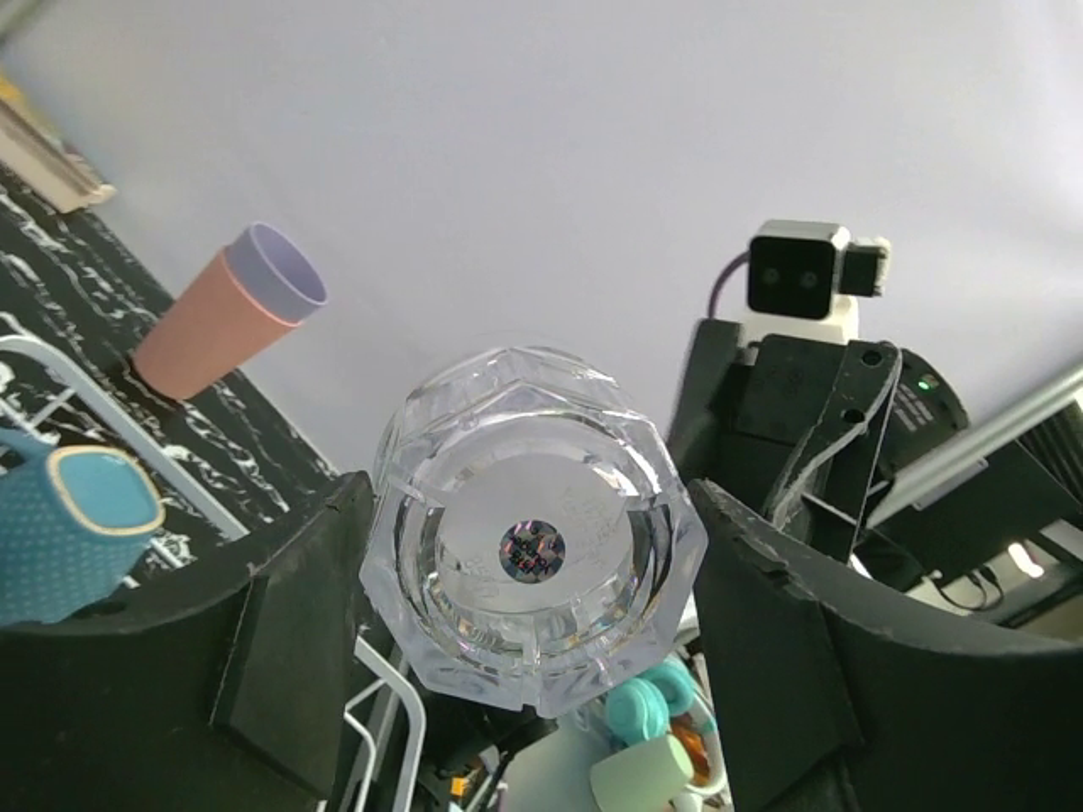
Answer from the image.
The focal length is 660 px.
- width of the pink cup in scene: 7.5 cm
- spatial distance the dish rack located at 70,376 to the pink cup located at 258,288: 20.6 cm
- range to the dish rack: 33.6 cm
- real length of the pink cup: 17.1 cm
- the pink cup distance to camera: 52.5 cm
